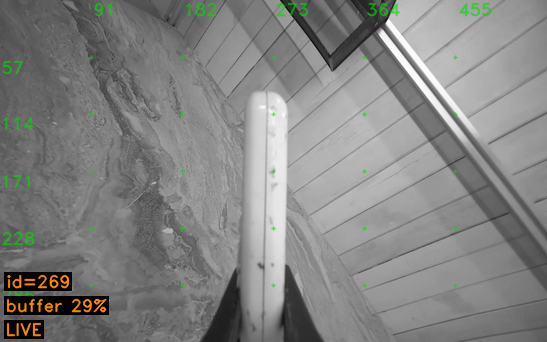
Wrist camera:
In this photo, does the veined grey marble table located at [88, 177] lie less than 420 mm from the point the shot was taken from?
Yes
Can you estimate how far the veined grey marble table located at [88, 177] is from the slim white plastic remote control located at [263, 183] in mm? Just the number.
223
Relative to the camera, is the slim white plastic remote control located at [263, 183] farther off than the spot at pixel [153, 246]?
No
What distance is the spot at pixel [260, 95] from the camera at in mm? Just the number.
67
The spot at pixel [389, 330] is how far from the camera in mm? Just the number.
521
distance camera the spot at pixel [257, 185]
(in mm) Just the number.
64
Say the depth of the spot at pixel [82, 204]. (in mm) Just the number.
182
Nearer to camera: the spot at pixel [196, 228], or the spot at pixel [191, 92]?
spot at pixel [196, 228]
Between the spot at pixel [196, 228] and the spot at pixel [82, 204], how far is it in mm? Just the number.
120
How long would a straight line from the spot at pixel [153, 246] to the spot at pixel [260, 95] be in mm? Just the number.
210
